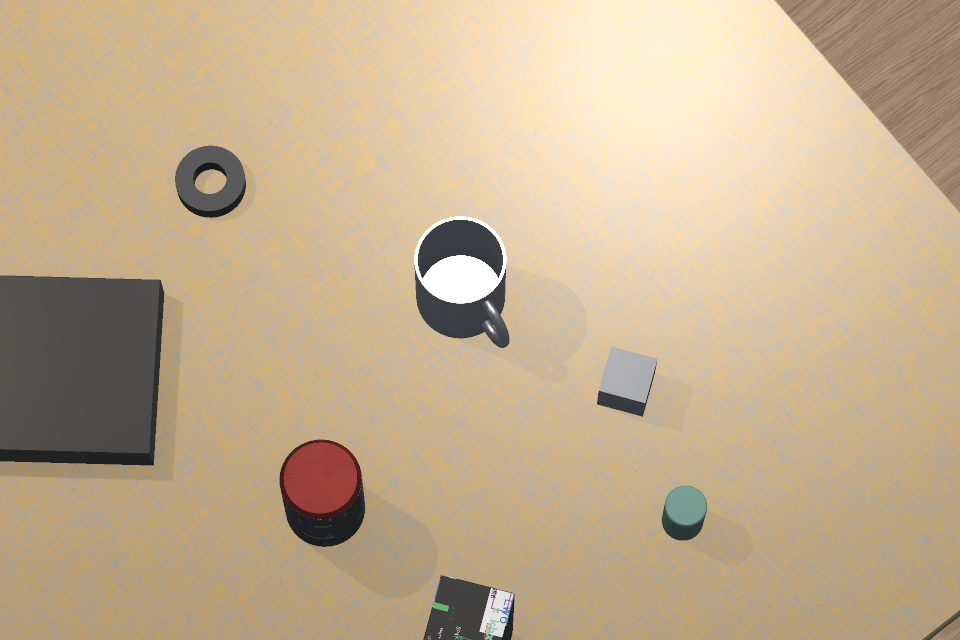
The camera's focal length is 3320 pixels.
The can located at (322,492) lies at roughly 9.8 ft from the camera.
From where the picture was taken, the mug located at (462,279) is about 10.3 ft away.
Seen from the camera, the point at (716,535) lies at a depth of 10.1 ft.
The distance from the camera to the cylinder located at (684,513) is 9.9 ft.
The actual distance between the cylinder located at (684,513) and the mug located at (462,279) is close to 1.0 ft.
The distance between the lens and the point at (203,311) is 10.3 ft.
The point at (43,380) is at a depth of 10.1 ft.
